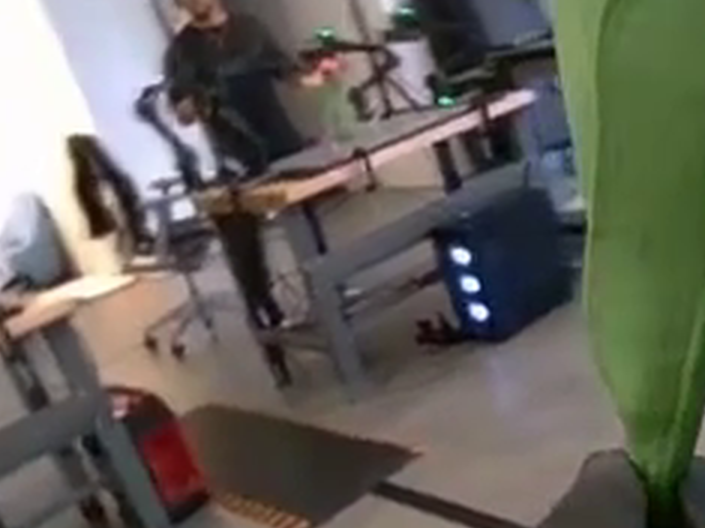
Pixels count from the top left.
[INFO] nearer item, pixel <364, 133> vs pixel <367, 463>: Pixel <367, 463>
[INFO] pixel <103, 445>-pixel <130, 58> closer to camera: Pixel <103, 445>
[INFO] pixel <562, 382> camera depth: 3.28 meters
[INFO] pixel <694, 283> compared to pixel <412, 142>, nearer: Pixel <694, 283>
[INFO] pixel <130, 58> / pixel <367, 463> distance: 2.42 meters
[INFO] measured distance pixel <562, 382> to pixel <103, 445>: 1.46 meters
